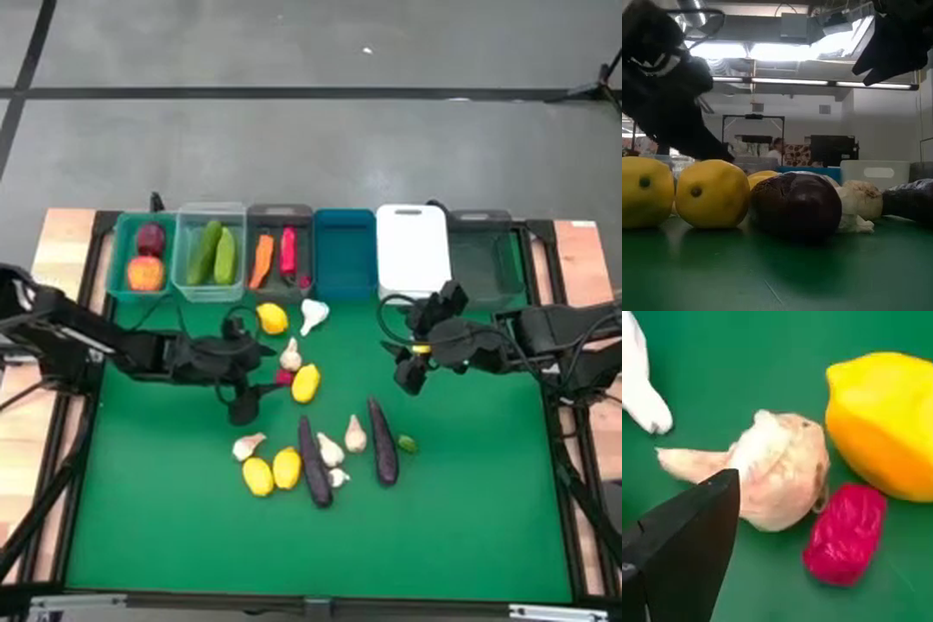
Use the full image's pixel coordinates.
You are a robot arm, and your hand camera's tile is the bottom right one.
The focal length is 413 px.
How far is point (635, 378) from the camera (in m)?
0.189
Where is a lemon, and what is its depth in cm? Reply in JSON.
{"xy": [909, 425], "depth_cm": 14.2}
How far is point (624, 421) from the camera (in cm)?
19.9
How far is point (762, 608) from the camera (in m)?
0.149
